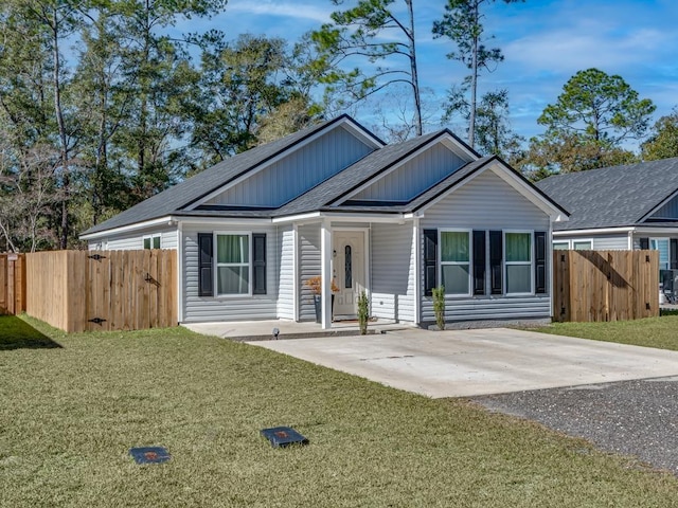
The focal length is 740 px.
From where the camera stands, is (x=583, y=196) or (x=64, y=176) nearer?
(x=583, y=196)

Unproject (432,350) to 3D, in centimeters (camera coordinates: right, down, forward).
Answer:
(163, 168, 1292)

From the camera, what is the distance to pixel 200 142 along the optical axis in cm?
3894

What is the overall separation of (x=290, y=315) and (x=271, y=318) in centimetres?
77

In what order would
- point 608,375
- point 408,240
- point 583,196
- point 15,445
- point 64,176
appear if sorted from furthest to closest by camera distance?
point 64,176 → point 583,196 → point 408,240 → point 608,375 → point 15,445

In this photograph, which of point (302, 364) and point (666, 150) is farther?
point (666, 150)

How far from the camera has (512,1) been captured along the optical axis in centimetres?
3609

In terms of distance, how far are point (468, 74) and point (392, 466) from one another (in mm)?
35815

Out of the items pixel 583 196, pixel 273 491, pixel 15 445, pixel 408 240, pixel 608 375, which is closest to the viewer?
pixel 273 491

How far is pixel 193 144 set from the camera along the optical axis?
38875 mm

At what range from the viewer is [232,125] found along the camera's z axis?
39.8 meters

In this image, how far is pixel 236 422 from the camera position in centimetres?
730

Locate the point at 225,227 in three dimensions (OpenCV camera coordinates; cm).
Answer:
(-267, -63, 1747)

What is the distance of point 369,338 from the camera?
14859mm

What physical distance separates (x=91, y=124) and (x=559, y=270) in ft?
82.9

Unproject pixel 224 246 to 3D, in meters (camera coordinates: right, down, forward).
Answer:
(-2.70, -0.19, 17.48)

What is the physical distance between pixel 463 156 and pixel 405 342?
6.08 meters

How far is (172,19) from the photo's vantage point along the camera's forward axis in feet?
128

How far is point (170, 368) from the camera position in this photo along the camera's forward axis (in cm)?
1077

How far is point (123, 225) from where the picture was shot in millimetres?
21312

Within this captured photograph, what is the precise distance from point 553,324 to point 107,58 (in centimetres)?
2595

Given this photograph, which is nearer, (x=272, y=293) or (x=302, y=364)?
(x=302, y=364)

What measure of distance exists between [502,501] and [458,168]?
13.7 metres
